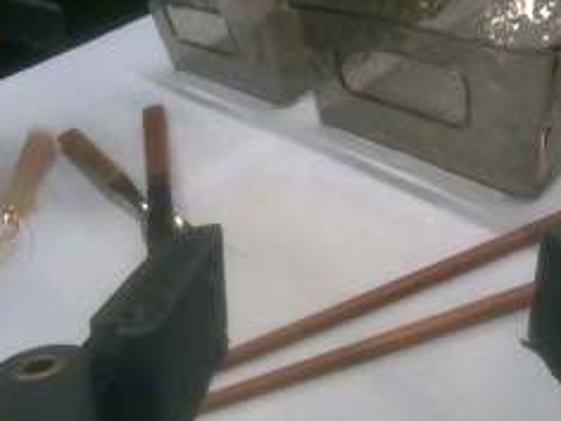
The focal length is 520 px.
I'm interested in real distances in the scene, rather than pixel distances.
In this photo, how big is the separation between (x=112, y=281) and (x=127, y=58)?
0.29 meters

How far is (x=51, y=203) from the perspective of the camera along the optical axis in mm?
334

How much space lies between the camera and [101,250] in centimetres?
28.6

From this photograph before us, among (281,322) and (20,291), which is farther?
(20,291)

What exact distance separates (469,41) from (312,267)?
11.8 centimetres

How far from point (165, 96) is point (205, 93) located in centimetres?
3.6

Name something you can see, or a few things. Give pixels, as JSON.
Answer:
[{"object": "pale clear spoon", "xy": [13, 193]}]

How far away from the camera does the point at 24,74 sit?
0.51 m

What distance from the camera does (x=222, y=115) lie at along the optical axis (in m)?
0.37

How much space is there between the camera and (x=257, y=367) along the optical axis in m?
0.21

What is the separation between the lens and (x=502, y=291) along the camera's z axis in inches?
7.96

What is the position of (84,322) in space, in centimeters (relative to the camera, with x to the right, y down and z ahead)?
(-9.0, 5.2, 24.8)

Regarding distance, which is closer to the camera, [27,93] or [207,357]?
[207,357]

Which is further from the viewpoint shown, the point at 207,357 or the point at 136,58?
the point at 136,58

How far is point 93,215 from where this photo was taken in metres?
0.31

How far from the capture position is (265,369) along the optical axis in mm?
204

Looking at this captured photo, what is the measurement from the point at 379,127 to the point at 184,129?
145 mm

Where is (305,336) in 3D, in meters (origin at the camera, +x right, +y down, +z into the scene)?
(0.011, 0.052, 0.211)
